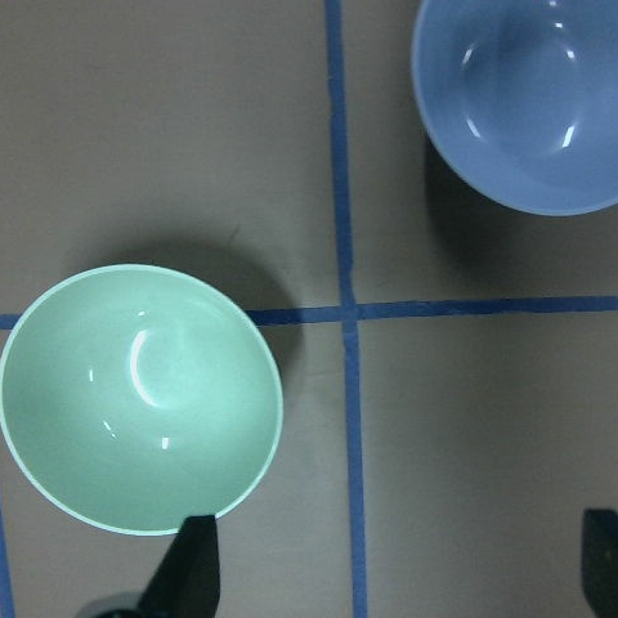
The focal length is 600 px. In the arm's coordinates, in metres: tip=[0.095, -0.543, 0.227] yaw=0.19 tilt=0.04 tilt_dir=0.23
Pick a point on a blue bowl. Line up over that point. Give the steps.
Blue bowl: pixel (559, 103)
Where the gripper would land: (357, 360)
Error right in the image ≈ 0.124 m
Error up in the image ≈ 0.157 m
Image right, in the arm's axes = (cos(yaw), sin(yaw)) = (cos(0.19), sin(0.19)) = (0.982, 0.189)
Image up, in the arm's axes = (-sin(yaw), cos(yaw)) = (-0.189, 0.982)
Move = error right * image right + error up * image up = 0.124 * (0.982, 0.189) + 0.157 * (-0.189, 0.982) = (0.092, 0.178) m
New position = tip + move = (0.095, -0.543) + (0.092, 0.178) = (0.187, -0.365) m
Length of the move = sqrt(0.092^2 + 0.178^2) = 0.200 m
Lined up before moving (within 0.02 m)? 0.200 >= 0.02, so no
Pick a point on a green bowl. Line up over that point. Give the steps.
Green bowl: pixel (142, 404)
Where the gripper would land: (357, 360)
Error right in the image ≈ -0.139 m
Error up in the image ≈ -0.024 m
Image right, in the arm's axes = (cos(yaw), sin(yaw)) = (cos(0.19), sin(0.19)) = (0.982, 0.189)
Image up, in the arm's axes = (-sin(yaw), cos(yaw)) = (-0.189, 0.982)
Move = error right * image right + error up * image up = -0.139 * (0.982, 0.189) + (-0.024) * (-0.189, 0.982) = (-0.132, -0.050) m
New position = tip + move = (0.095, -0.543) + (-0.132, -0.050) = (-0.037, -0.593) m
Length of the move = sqrt((-0.132)^2 + (-0.050)^2) = 0.141 m
Lined up before moving (within 0.02 m)? 0.141 >= 0.02, so no
